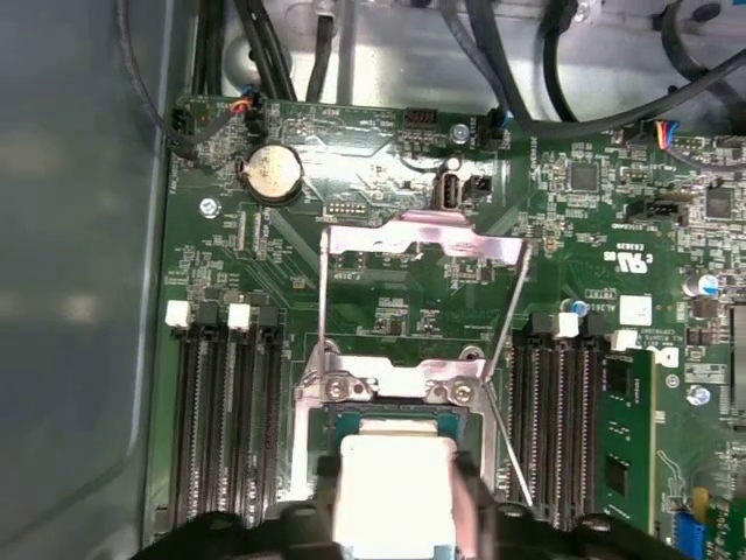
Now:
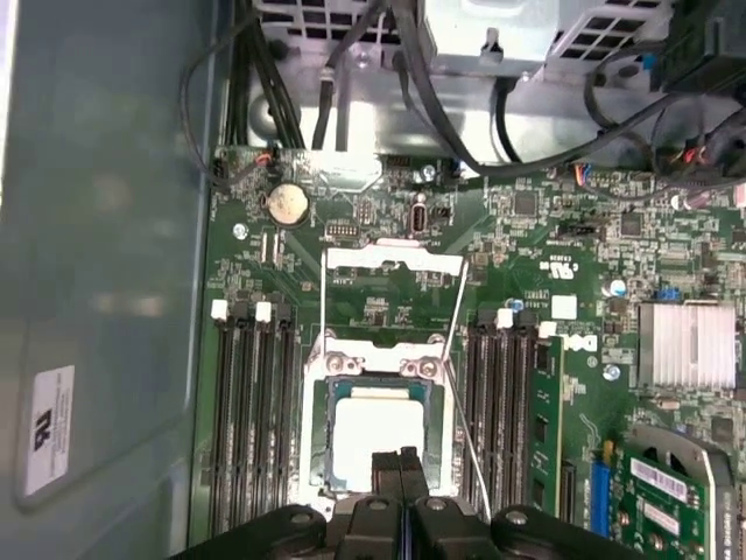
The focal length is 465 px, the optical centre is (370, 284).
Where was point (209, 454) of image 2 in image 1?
[164, 511]
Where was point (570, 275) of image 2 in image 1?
[643, 269]
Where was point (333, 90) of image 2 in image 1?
[334, 30]
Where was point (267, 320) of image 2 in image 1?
[245, 328]
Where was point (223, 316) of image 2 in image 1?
[183, 323]
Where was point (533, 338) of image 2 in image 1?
[601, 352]
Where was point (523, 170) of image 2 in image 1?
[584, 131]
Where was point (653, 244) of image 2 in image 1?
[744, 229]
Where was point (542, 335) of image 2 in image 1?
[617, 347]
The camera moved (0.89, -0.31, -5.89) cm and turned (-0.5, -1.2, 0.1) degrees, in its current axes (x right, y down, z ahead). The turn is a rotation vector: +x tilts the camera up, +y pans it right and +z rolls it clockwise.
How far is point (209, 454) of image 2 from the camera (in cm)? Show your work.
In image 1: (164, 511)
Lens distortion: small
Without the rotation = (164, 511) rotated by (0.5, 1.2, -0.1) degrees = (177, 504)
Disparity in y = 504 - 454 = 50 px
Pixels from centre = 504 - 284 = 220 px
Depth = (focal length * move down - pixels from centre * move ahead) / disparity = (465 * (-0.31) - 220 * (-5.89)) / 50 = (-144.15 - (-1295.8)) / 50 = 1151.65 / 50 = 23.0 cm
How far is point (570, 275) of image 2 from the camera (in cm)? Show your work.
In image 1: (643, 269)
Lens distortion: small
Without the rotation = (643, 269) rotated by (0.5, 1.2, -0.1) degrees = (656, 264)
Disparity in x = 656 - 570 = 86 px
Pixels from centre = 656 - 370 = 286 px
Depth = (focal length * move right - pixels from centre * move ahead) / disparity = (465 * 0.89 - 286 * (-5.89)) / 86 = (413.85 - (-1684.54)) / 86 = 2098.39 / 86 = 24.4 cm
